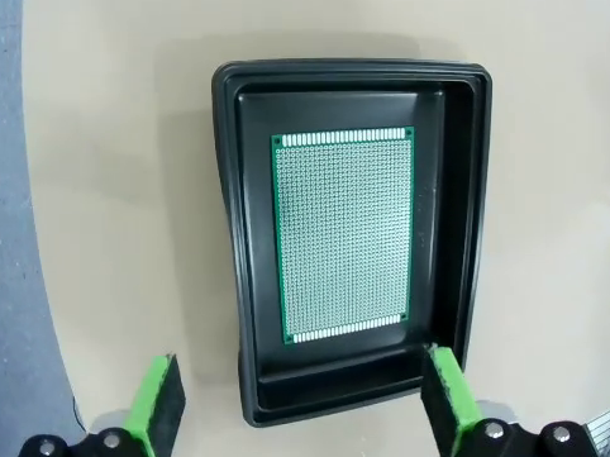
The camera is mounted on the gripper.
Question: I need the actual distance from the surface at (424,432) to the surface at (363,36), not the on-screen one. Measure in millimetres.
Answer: About 281 millimetres

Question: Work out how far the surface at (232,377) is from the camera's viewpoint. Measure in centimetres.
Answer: About 25.6 centimetres

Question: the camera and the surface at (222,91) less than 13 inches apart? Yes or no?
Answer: Yes

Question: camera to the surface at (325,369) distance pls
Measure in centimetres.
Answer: About 26.6 centimetres

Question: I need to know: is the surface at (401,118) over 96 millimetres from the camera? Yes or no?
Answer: Yes

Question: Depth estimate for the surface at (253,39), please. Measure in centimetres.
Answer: About 20.5 centimetres

